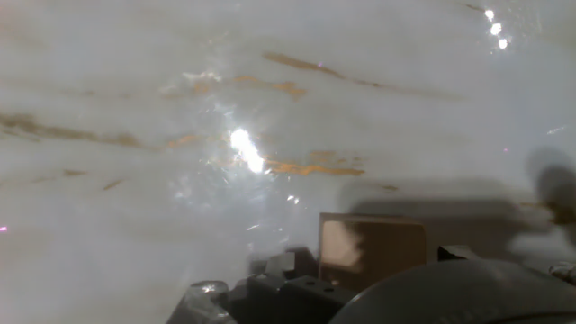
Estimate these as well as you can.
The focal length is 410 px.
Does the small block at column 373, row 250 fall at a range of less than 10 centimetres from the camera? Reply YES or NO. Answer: NO
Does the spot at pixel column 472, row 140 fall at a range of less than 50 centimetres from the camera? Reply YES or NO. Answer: YES
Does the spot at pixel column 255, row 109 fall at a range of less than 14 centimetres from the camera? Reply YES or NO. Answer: NO
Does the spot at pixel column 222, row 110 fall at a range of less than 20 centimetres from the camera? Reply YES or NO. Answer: NO
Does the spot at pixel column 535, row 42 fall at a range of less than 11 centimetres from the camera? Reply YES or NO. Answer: NO
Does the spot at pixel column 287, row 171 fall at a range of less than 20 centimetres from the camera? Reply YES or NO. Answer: NO
